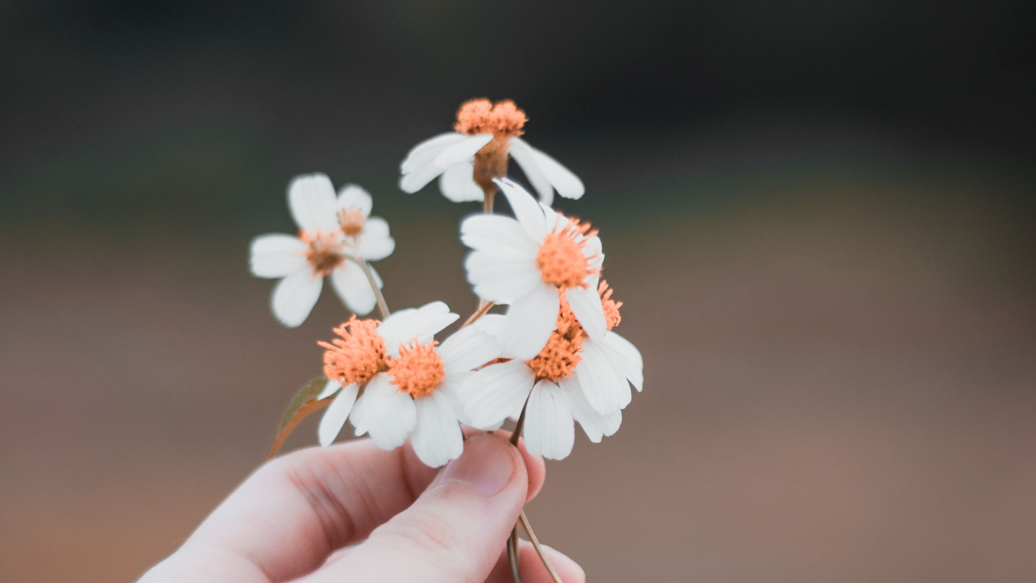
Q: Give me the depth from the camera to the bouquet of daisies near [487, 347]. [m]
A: 0.126m
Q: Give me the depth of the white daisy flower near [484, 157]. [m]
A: 0.151m
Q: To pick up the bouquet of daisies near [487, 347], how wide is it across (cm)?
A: 7.2cm
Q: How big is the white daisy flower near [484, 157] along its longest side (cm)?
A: 3.7cm
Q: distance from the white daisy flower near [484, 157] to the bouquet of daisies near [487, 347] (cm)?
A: 4.5cm
